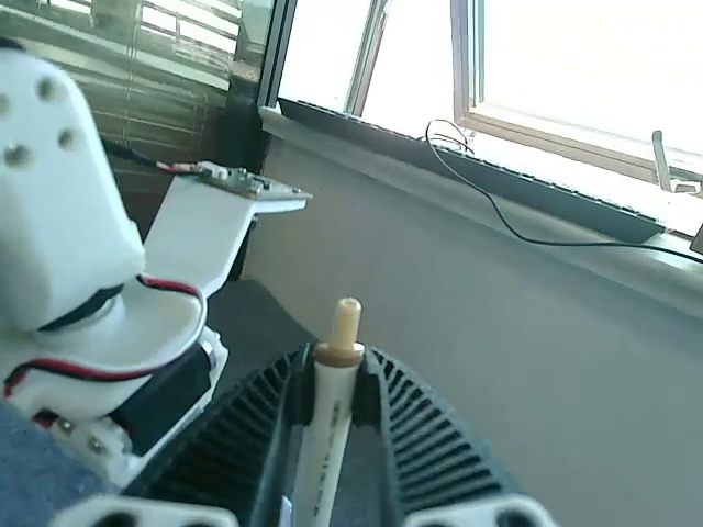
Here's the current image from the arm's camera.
- Out of the white pen @ x=326, y=438 and the point at x=567, y=374, which is closer in?
= white pen @ x=326, y=438
- If I drew a straight line from the point at x=79, y=289 to the white pen @ x=326, y=438, how long would it be? Measure in meters. Digits only.
= 0.073
- When you look at this picture and think about how far things are from the camera, which would you say is nearer, the point at x=15, y=441 or the point at x=491, y=134?
= point at x=15, y=441
- I'm trying to figure out if the point at x=79, y=289 or the point at x=356, y=298 is closer to the camera. Which?
= point at x=79, y=289
- Work out how far the point at x=604, y=219 is from the camera's viewpoint. Measure in meters. Digits only.
= 0.399
- So how far away from us is the point at x=609, y=385 in this picture? Measure in meters. Digits only.
= 0.426
- How much is the distance from the point at x=15, y=441 to the point at x=567, y=374? Measure in meters. Digits only.
= 0.470
